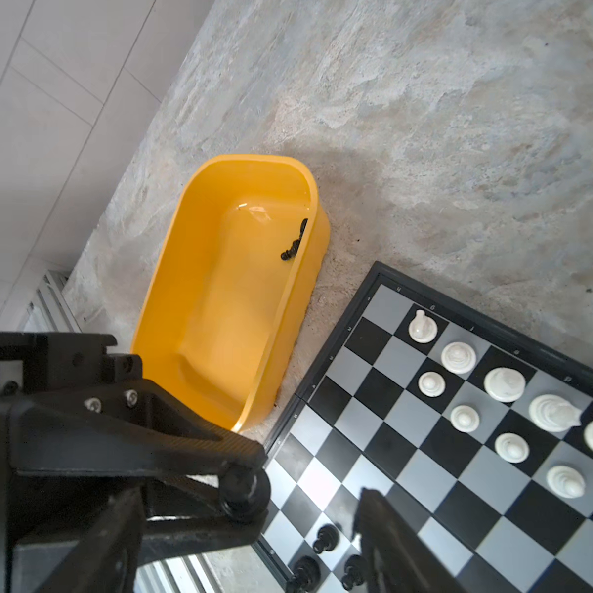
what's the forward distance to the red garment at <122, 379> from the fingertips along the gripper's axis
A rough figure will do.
There isn't a red garment in this view.
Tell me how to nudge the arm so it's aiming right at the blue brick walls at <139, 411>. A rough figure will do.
This photo doesn't show any blue brick walls.
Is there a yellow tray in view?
Yes.
